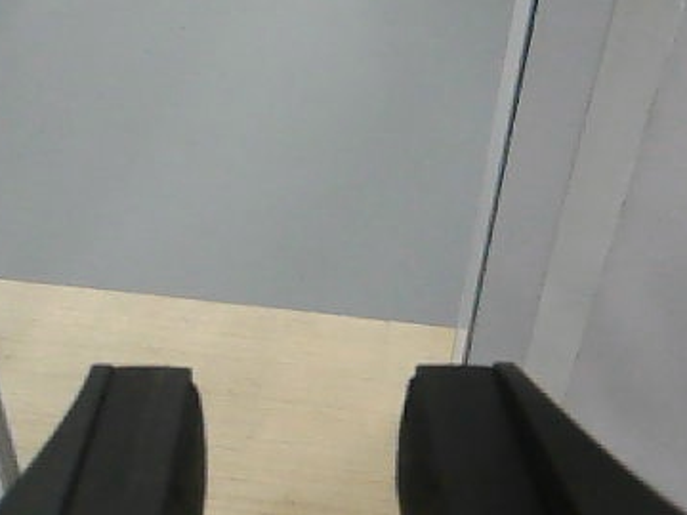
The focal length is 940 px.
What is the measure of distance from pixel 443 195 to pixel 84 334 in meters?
0.672

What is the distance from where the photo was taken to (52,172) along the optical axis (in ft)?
5.548

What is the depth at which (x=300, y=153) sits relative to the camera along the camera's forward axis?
1.764 metres

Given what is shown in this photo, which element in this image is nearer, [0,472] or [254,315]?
[0,472]

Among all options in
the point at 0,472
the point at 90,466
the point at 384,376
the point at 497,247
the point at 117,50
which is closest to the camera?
the point at 90,466

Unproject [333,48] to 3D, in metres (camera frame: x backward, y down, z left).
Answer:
(-2.045, -0.459, 0.023)

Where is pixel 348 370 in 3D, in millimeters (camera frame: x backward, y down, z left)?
(-1389, 164, -6)

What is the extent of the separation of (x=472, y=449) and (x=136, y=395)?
1.43 inches

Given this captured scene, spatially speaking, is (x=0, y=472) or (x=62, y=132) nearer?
(x=0, y=472)

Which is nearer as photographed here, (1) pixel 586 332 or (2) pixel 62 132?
(1) pixel 586 332

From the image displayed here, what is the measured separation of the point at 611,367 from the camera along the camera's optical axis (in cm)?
58.4

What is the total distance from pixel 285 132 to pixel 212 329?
0.520m

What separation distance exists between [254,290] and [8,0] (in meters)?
1.118

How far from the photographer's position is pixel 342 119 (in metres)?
1.852

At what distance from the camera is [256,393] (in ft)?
4.433

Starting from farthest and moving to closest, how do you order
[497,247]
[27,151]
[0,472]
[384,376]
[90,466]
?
[27,151] → [384,376] → [0,472] → [497,247] → [90,466]

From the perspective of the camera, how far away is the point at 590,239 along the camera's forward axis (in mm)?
523

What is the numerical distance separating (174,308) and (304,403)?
0.890 ft

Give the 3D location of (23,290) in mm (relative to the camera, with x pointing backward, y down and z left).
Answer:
(-1478, 52, 502)

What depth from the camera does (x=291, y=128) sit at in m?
1.823

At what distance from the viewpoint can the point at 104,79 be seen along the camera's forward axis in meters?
1.922

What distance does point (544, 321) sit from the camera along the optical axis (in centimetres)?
56.4

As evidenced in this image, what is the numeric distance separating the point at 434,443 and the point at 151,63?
6.451 ft
